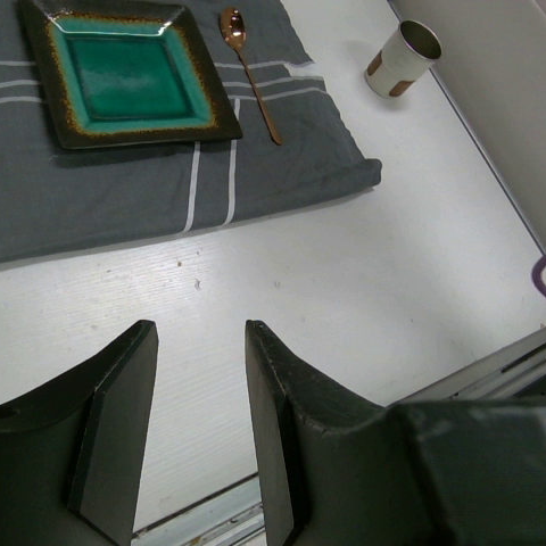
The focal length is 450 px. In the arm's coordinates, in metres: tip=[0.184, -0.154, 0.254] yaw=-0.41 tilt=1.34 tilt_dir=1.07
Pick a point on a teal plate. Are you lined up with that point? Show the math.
Teal plate: at (130, 76)
Spot straight below the gripper: (108, 420)
Offset right in the image ≈ -0.012 m (measured parallel to the ground, though from here the point appears right of the landing spot)
Offset up in the image ≈ 0.370 m
Image right, in the arm's axes = (cos(yaw), sin(yaw)) = (cos(-0.41), sin(-0.41)) = (0.917, -0.399)
Image up, in the arm's axes = (-sin(yaw), cos(yaw)) = (0.399, 0.917)
Move = offset right · image right + offset up · image up = -0.012 · (0.917, -0.399) + 0.370 · (0.399, 0.917) = (0.137, 0.344) m
Goal = tip + move = (0.184, -0.154) + (0.137, 0.344) = (0.321, 0.190) m
Length of the move = √(0.137² + 0.344²) = 0.370 m
Lined up (within 0.02 m)? 0.370 ≥ 0.02, so no
